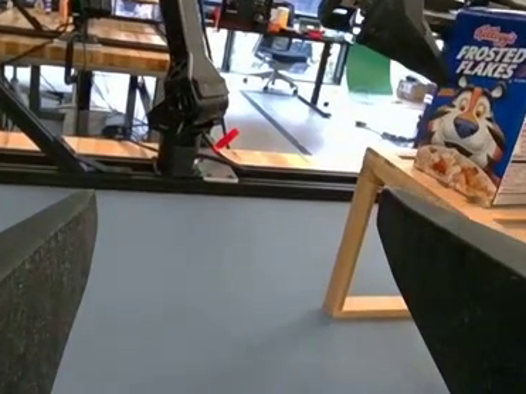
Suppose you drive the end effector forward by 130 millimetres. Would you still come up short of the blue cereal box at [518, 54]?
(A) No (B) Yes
B
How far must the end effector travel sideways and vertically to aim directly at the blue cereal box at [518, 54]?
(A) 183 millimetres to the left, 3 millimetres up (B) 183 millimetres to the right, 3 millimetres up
B
